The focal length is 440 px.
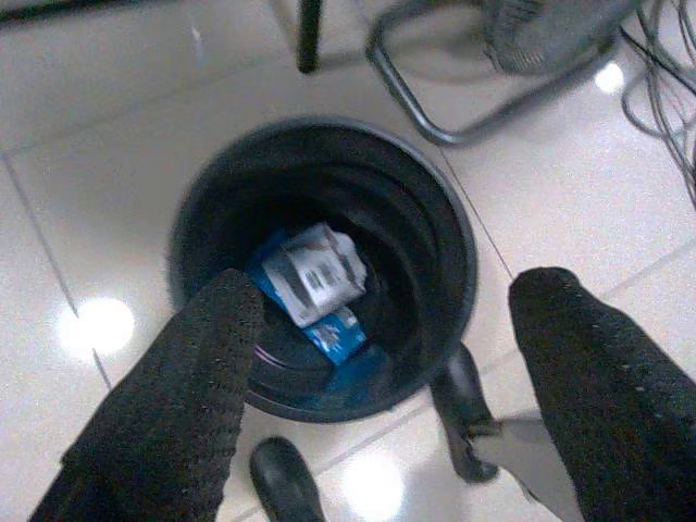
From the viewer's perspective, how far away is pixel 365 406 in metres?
0.358

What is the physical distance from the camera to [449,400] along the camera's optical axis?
1.940ft

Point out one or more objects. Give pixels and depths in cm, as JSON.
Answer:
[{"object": "bin", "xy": [413, 250], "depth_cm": 49.8}]

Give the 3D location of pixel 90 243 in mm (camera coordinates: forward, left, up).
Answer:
(570, 345, 25)

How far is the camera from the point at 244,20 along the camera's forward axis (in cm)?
64.2

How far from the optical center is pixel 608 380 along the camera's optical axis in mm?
68

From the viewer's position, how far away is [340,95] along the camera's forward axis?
0.638 metres

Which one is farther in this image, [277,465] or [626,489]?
[277,465]

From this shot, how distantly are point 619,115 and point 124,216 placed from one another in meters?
0.802

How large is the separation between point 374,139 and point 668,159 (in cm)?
65.0

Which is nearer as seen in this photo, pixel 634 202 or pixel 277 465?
pixel 277 465

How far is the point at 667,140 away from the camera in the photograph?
777 millimetres

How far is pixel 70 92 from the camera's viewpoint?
593mm

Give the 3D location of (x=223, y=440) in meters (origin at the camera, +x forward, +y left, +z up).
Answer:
(0.075, 0.022, -0.031)

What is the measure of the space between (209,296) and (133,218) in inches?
22.27

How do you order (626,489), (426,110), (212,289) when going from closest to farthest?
(626,489) < (212,289) < (426,110)

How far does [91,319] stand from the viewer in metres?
0.556

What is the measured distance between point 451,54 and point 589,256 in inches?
15.22
